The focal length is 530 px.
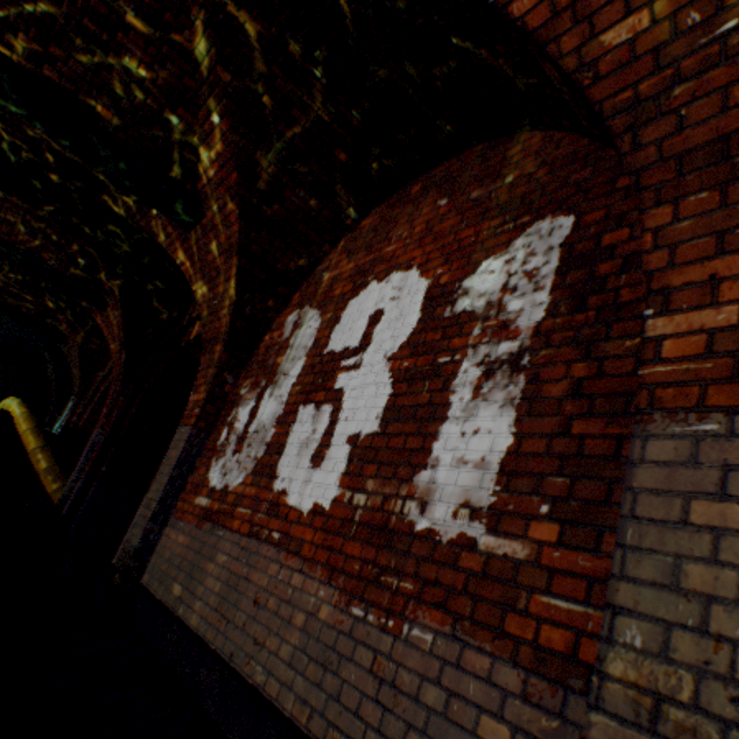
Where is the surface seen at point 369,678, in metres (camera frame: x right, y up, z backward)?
(0.00, -1.41, -2.31)

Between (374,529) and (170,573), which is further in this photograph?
(170,573)

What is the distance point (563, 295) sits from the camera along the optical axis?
2648mm

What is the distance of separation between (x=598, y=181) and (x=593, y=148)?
0.31m

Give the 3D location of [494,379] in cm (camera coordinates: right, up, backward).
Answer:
(64, -6, -271)

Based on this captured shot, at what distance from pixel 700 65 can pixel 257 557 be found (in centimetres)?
351

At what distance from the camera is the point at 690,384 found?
66.7 inches

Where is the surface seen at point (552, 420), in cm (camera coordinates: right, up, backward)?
(80, -23, -230)

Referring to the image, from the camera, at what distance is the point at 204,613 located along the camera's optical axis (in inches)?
147

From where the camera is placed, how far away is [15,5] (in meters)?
4.35

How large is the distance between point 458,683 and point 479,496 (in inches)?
30.4

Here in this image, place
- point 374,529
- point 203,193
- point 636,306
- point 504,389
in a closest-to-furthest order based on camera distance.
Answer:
1. point 636,306
2. point 504,389
3. point 374,529
4. point 203,193

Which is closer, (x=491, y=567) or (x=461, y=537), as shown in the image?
(x=491, y=567)

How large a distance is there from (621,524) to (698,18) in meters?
1.88

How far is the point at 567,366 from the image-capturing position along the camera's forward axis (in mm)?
2398

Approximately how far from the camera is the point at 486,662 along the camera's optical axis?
1.94 m

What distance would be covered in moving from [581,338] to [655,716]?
153 centimetres

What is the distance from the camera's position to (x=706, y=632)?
1.34 metres

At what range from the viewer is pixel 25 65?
4.77m

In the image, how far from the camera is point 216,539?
4185 millimetres

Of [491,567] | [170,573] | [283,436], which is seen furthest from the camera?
[170,573]

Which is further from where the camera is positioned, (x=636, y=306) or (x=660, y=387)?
(x=636, y=306)

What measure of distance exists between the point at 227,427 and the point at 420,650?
3.52 metres
